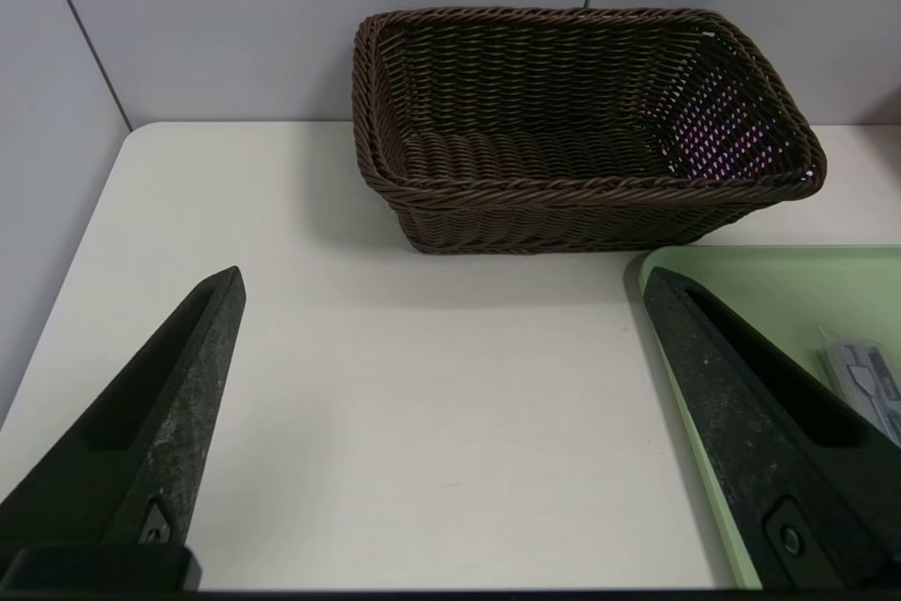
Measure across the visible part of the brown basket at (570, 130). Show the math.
Real span ≈ 29.7 cm
Edge pixels: (354, 130), (811, 130)
Span in the image = 811 - 354 = 457 px
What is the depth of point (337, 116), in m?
0.51
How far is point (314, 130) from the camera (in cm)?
50.2
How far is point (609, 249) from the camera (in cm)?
41.3
